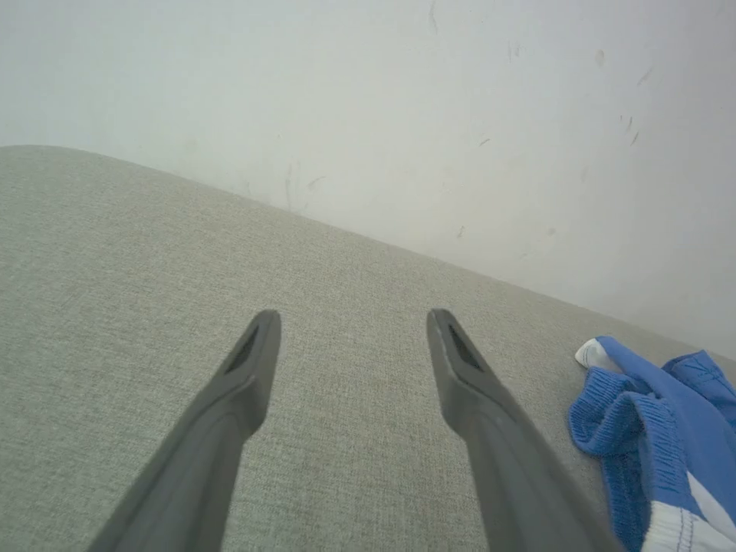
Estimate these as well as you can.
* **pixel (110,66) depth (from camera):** 47.4 centimeters.
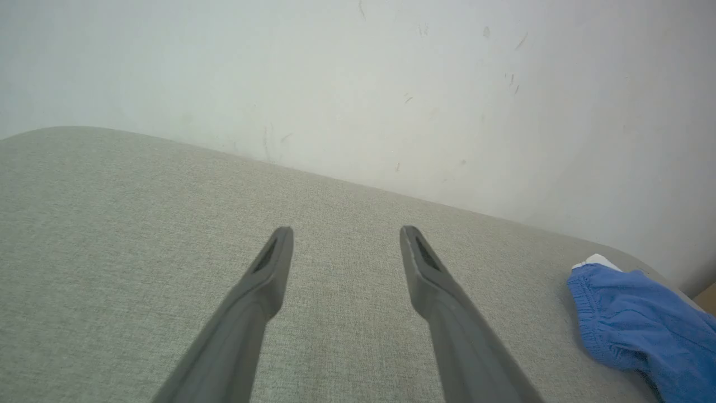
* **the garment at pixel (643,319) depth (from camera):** 21.8 centimeters.
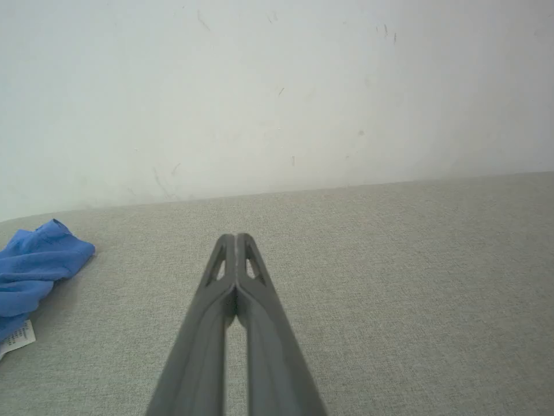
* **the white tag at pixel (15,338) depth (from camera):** 21.4 centimeters.
